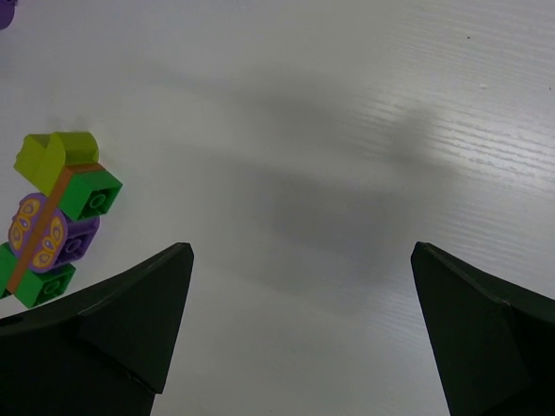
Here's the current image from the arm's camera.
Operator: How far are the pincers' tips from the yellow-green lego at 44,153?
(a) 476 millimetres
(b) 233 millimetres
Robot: (b) 233 millimetres
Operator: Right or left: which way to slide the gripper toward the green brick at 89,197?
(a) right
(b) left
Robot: (b) left
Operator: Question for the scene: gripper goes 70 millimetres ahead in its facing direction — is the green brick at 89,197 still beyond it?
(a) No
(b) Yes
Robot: (b) Yes
